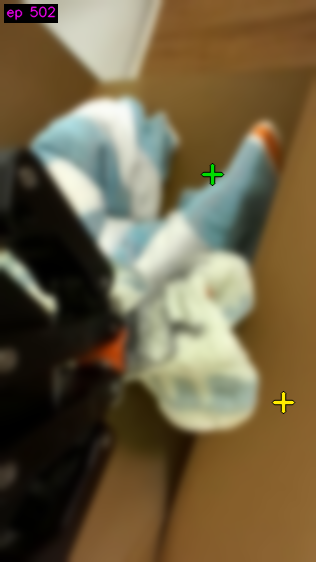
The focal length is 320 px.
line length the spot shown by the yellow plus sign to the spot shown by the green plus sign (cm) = 38.6
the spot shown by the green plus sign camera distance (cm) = 50.9
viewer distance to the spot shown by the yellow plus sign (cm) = 21.4
